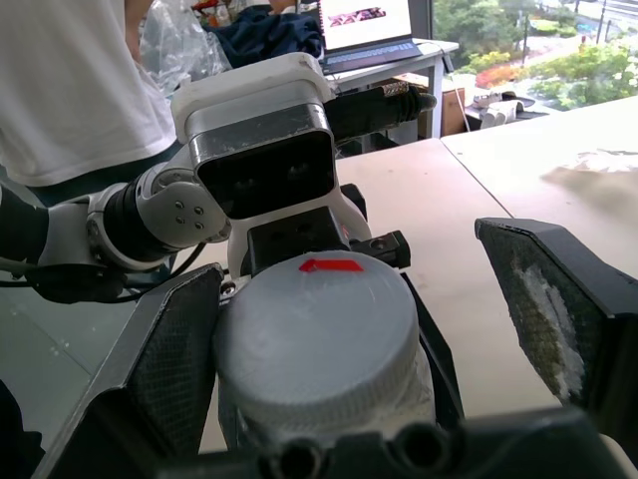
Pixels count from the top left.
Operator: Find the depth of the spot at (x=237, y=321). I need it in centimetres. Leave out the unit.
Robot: 9.6
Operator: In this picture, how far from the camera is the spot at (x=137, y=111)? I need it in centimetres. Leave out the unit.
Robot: 87.4
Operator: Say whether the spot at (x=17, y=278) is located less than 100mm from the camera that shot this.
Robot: no
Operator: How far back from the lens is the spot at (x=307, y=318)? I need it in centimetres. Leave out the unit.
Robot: 9.3
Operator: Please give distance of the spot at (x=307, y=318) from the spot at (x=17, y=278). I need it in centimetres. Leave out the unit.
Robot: 28.0
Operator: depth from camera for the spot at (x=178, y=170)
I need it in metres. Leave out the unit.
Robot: 0.228
